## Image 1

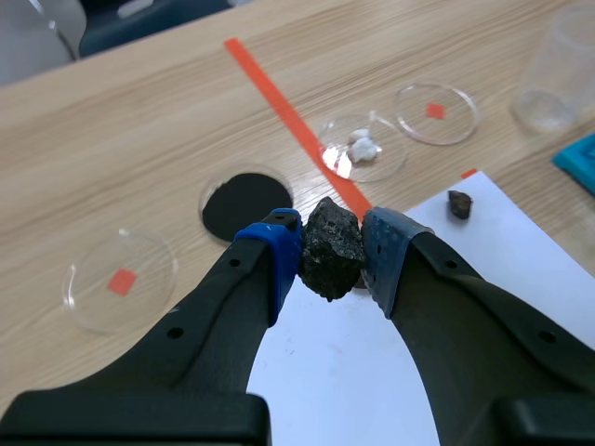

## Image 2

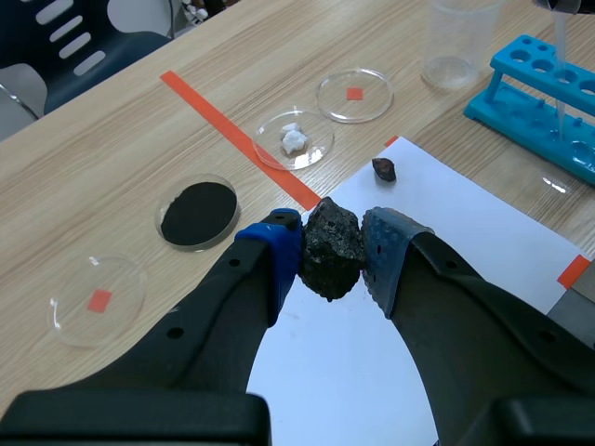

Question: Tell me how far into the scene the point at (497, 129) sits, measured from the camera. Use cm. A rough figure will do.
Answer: Approximately 38 cm.

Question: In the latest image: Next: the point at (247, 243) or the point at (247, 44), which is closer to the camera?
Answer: The point at (247, 243).

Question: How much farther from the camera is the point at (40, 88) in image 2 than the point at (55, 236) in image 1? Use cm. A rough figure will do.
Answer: 67 cm.

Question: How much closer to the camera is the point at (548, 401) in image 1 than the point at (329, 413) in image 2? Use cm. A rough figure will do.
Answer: 22 cm.

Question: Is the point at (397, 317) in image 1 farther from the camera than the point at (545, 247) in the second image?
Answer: Nope.

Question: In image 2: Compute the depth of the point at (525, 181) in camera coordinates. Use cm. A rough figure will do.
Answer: Approximately 35 cm.

